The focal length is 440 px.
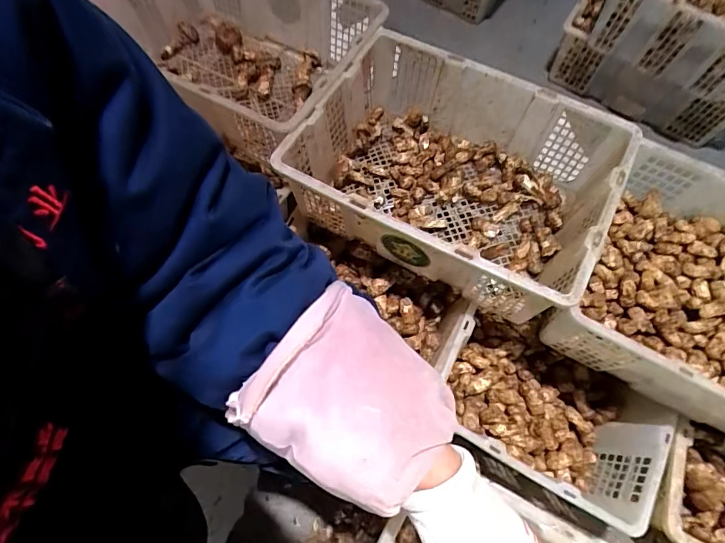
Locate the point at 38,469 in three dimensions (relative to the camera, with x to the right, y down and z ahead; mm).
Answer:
(-162, 99, 219)

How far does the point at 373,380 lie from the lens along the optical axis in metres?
0.265

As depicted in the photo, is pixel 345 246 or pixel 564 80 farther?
pixel 564 80

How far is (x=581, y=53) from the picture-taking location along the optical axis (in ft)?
3.388

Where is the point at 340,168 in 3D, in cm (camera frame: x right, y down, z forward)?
(-4.1, -18.8, 79.7)

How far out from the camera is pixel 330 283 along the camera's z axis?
1.009 ft

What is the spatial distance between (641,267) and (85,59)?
2.469 feet

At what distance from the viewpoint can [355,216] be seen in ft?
2.253

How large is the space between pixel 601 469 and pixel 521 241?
41.8 cm

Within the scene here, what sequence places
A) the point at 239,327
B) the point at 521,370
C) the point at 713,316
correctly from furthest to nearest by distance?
the point at 521,370 > the point at 713,316 > the point at 239,327

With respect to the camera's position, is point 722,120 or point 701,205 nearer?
point 701,205

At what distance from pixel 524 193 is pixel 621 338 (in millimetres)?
304

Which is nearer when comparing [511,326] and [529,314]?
[529,314]

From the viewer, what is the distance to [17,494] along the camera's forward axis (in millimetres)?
208

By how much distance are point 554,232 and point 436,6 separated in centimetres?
77.4

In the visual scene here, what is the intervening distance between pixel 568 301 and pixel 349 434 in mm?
414

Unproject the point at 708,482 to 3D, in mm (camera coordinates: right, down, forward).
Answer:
(529, 323, 669)

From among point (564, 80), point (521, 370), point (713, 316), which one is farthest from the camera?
point (564, 80)

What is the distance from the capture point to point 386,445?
257 millimetres

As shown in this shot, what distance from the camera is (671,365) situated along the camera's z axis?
21.59 inches

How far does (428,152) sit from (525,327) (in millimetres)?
366

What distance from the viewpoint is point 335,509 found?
2.453ft

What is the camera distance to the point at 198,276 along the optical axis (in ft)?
0.888
